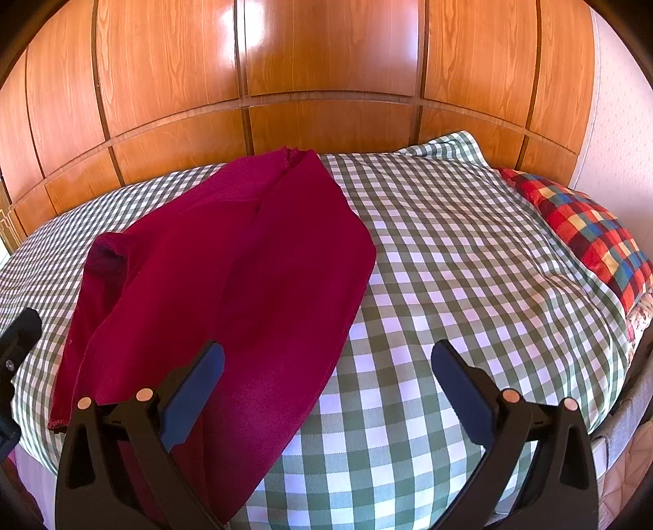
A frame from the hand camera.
closer one (pixel (445, 357), pixel (441, 261)): pixel (445, 357)
proximity winner pixel (130, 135) vs pixel (397, 435): pixel (397, 435)
estimated depth of pixel (252, 122) (millimeters): 471
pixel (130, 135) to pixel (408, 119) dist (millimeters): 690
farther from camera (pixel (408, 119) vs pixel (529, 337)): pixel (408, 119)
3D dist pixel (441, 261) to pixel (252, 122) (millimeters): 479
pixel (529, 337) to pixel (445, 357) straight line (millimeters): 200
